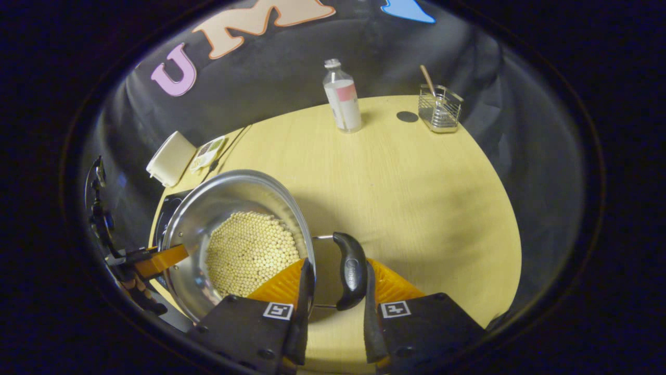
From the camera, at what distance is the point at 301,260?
13.2cm

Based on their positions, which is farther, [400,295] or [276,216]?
[276,216]

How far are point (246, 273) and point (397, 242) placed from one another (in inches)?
8.52

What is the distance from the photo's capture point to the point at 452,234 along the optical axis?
19.7cm

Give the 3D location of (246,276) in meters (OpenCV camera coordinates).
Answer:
(-0.117, 0.130, 0.176)

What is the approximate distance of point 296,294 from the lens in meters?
0.084

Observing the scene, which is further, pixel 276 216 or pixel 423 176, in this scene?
pixel 423 176

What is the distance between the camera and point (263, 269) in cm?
18.1

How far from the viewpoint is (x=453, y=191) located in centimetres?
23.0

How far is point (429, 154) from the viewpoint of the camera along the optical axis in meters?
0.280

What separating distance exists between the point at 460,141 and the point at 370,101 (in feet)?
0.933

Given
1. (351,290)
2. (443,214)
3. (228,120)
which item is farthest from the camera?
(228,120)

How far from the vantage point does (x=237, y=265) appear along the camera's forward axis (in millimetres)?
188

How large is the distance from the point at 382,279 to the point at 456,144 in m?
0.349

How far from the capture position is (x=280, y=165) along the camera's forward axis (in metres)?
0.359

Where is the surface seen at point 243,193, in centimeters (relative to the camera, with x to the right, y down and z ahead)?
(-12.3, 0.3, 20.6)

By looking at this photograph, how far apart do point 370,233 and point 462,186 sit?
190 mm

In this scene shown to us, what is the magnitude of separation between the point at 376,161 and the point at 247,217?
0.813 ft

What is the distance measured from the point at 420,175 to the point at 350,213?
0.145 meters

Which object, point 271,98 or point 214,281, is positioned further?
point 271,98

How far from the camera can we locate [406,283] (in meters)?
0.089

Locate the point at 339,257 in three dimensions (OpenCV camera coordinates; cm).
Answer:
(0.9, 10.6, 22.3)

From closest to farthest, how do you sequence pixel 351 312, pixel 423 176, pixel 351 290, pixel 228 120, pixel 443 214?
pixel 351 290 < pixel 351 312 < pixel 443 214 < pixel 423 176 < pixel 228 120
